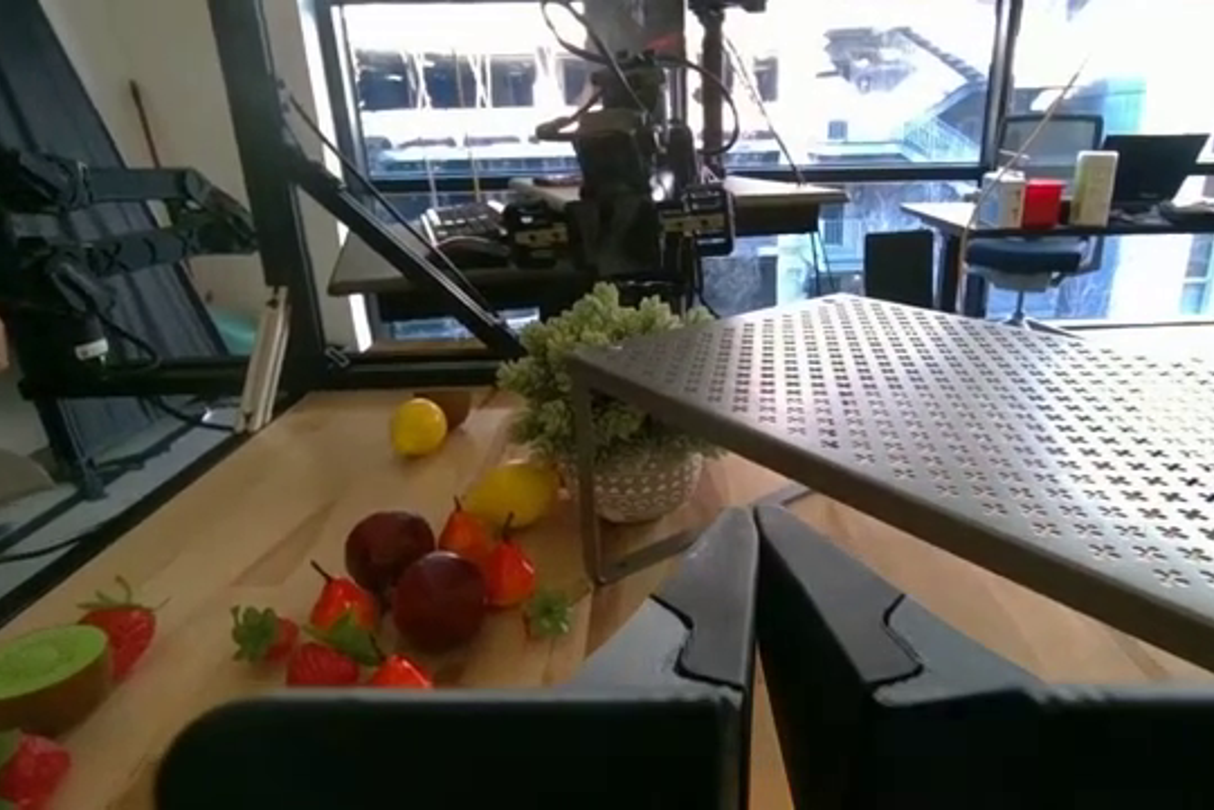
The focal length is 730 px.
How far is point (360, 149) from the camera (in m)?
3.507
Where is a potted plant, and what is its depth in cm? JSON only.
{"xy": [650, 457], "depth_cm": 44.1}
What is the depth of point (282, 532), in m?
0.472
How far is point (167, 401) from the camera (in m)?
0.821
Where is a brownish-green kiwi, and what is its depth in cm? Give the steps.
Location: (37, 682)
Opposite edges: (22, 635), (55, 734)
Apparent size = √((55 - 22)² + (734 - 635)²) = 104 px
True size ≈ 4.7 cm
Distance = focal length × true size / apparent size = 730 × 4.7 / 104 = 33.0 cm
